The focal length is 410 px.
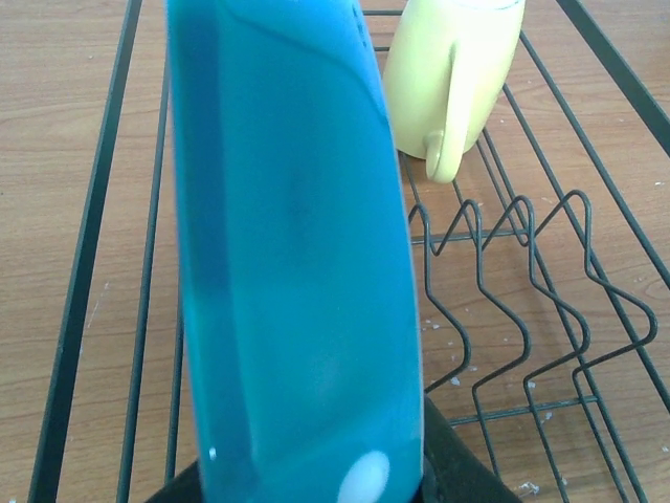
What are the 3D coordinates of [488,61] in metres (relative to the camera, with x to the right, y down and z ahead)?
(0.088, -0.107, 0.232)

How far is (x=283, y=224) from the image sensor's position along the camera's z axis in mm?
65

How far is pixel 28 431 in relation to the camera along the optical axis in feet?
0.672

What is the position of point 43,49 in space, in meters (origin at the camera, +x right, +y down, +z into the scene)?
(-0.255, -0.174, 0.354)

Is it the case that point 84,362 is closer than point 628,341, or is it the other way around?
point 84,362

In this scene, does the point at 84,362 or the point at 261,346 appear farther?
the point at 84,362

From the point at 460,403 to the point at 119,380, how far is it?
0.614ft

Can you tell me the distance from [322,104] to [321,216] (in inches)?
0.80

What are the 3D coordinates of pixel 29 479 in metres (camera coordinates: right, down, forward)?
(-0.146, 0.110, 0.194)

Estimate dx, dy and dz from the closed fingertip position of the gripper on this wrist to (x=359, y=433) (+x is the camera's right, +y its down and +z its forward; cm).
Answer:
(0.2, -0.5, -3.4)

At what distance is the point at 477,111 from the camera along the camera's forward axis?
26.0 cm

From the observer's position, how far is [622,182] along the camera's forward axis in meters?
0.325

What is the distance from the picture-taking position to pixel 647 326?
26.1 centimetres

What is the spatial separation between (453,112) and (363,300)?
200 millimetres

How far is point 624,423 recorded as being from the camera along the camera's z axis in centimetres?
22.9

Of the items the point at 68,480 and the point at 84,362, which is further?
the point at 84,362

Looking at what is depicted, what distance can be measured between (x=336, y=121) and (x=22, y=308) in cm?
25.3

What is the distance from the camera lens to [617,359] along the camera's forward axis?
0.813 feet

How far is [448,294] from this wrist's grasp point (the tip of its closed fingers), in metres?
0.181

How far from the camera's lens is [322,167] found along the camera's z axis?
69mm

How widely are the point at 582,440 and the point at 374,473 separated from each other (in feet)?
0.721

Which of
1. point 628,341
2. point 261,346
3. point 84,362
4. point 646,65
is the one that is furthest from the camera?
point 646,65

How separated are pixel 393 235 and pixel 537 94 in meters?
0.379

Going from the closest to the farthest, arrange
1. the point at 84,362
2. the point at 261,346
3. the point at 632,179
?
the point at 261,346, the point at 84,362, the point at 632,179

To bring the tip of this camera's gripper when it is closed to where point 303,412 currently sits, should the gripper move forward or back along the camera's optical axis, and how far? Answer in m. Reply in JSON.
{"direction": "back", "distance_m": 0.036}

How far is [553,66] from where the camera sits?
0.399 metres

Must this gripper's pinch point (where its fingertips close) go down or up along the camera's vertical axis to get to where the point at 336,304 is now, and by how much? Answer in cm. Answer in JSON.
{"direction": "up", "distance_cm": 2.4}
